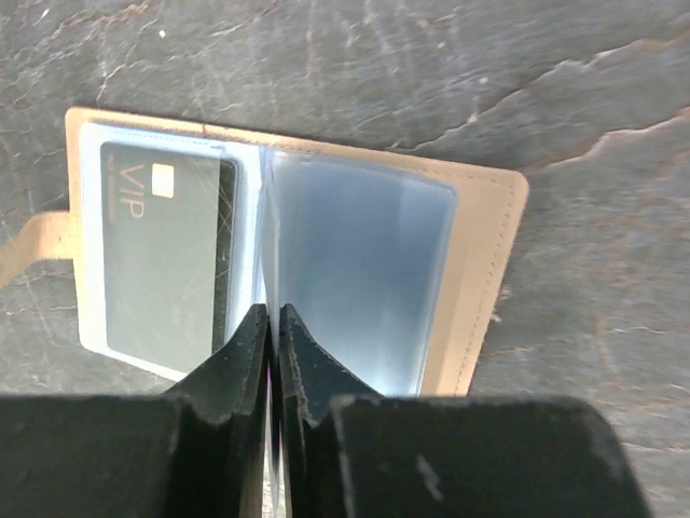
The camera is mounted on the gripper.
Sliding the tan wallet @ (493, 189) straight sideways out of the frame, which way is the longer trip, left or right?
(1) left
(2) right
(1) left

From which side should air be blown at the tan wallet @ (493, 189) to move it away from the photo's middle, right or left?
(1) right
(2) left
(2) left

